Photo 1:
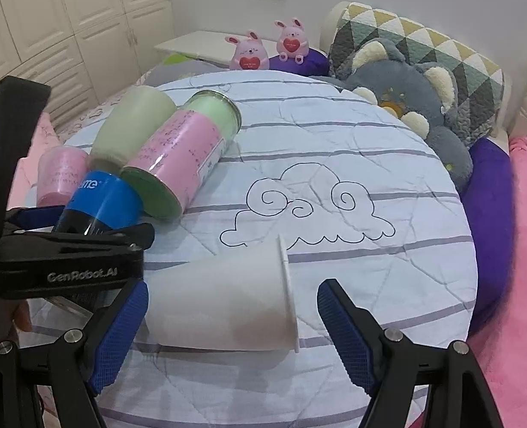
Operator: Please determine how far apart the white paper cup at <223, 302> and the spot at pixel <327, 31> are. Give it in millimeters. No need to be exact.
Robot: 1068
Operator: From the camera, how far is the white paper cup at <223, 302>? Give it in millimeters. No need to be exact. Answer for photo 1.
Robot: 130
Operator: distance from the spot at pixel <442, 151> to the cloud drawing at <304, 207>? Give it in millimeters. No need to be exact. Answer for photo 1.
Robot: 614
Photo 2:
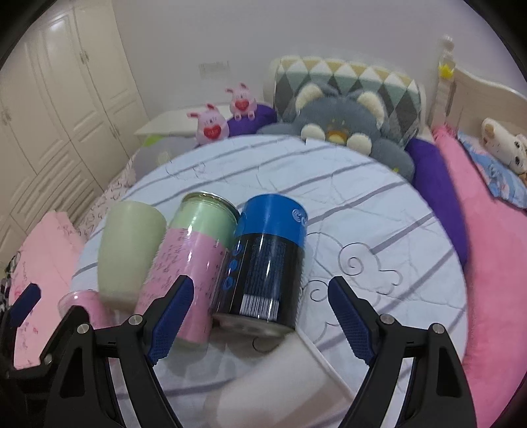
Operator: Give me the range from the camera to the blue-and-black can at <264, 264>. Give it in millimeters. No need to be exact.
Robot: 138
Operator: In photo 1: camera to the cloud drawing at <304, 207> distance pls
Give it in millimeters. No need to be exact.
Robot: 241
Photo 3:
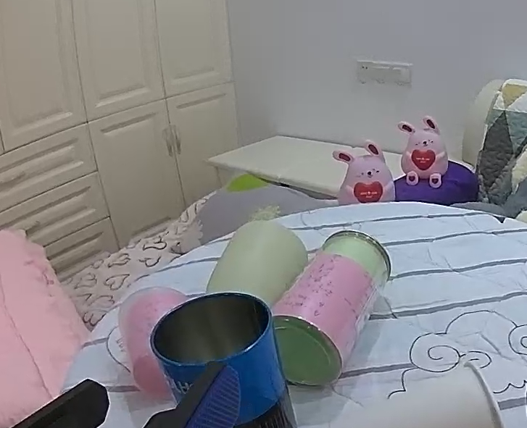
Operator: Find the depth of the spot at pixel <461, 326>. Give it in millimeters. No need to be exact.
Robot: 335
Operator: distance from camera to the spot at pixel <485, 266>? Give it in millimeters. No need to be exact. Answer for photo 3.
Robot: 408
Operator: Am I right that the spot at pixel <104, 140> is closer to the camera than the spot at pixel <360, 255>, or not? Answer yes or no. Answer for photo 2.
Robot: no
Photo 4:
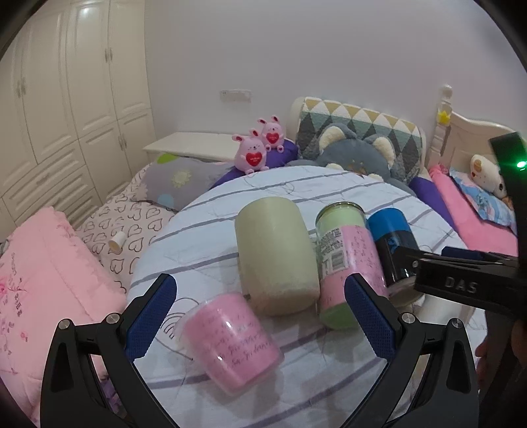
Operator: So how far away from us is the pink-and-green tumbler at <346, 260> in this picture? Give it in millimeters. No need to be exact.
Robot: 164
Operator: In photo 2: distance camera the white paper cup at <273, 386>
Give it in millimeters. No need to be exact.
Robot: 129
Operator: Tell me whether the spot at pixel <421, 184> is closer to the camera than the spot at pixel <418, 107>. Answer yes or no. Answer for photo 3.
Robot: yes
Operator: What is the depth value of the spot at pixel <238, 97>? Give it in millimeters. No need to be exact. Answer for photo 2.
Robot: 698
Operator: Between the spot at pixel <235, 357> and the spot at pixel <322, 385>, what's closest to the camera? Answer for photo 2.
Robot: spot at pixel <322, 385>
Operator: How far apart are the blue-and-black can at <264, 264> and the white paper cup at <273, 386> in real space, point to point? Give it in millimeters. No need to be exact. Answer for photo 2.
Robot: 106
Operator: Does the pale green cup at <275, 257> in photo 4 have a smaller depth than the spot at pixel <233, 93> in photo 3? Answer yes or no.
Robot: yes
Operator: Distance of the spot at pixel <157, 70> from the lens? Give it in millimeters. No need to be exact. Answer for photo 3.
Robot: 1978
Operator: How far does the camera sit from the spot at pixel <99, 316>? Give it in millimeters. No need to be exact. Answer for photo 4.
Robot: 354
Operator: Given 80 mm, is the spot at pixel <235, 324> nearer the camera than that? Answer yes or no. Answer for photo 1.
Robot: no
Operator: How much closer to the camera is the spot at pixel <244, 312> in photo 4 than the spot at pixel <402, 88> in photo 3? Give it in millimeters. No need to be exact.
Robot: 1323
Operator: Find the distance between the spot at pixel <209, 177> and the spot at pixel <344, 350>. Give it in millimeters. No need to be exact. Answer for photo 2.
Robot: 282
